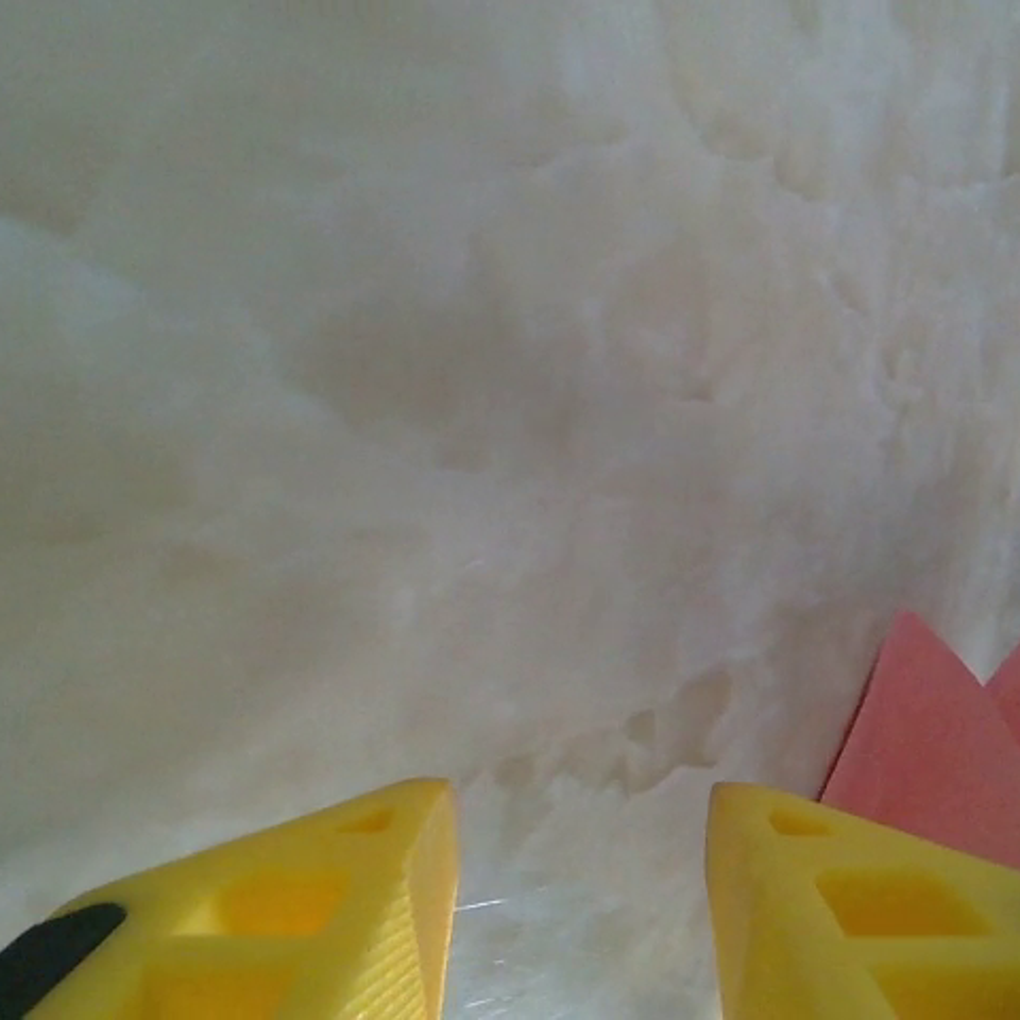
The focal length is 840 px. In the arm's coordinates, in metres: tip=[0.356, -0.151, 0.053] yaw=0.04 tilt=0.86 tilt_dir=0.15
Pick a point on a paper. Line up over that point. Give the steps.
Paper: at (944, 776)
Spot straight below the gripper: (372, 694)
Error right in the picture ≈ 0.198 m
Error up in the picture ≈ -0.117 m
Picture right, in the arm's axes = (cos(yaw), sin(yaw)) = (cos(0.04), sin(0.04)) = (0.999, 0.040)
Picture up, in the arm's axes = (-sin(yaw), cos(yaw)) = (-0.040, 0.999)
Move = error right × picture right + error up × picture up = 0.198 × (0.999, 0.040) + (-0.117) × (-0.040, 0.999) = (0.202, -0.109) m
New position = tip + move = (0.356, -0.151) + (0.202, -0.109) = (0.558, -0.260) m
Distance to move = √(0.202² + (-0.109)²) = 0.230 m
Lined up to begin with (within 0.02 m)? 0.230 ≥ 0.02, so no
